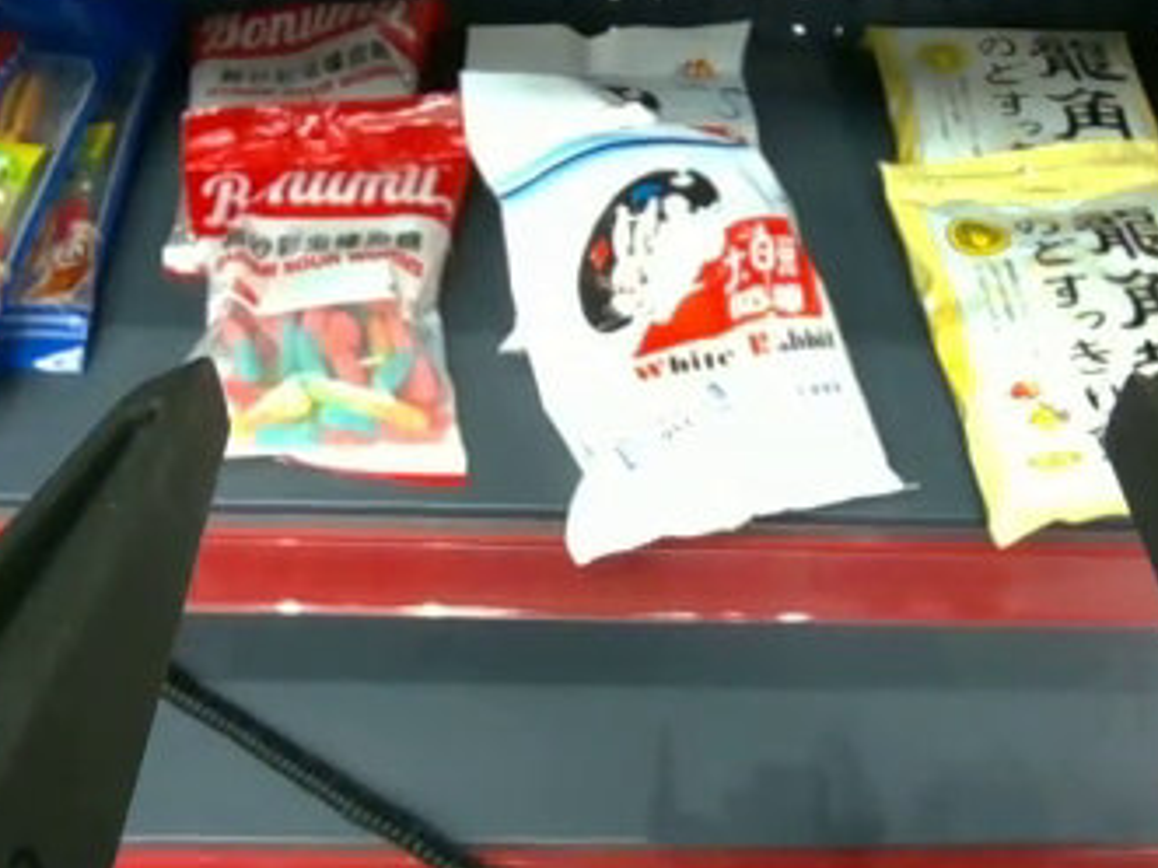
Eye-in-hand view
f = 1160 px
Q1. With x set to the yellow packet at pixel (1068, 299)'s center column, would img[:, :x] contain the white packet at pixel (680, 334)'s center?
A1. Yes.

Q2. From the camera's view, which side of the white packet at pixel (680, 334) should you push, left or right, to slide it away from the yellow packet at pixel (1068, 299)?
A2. Right.

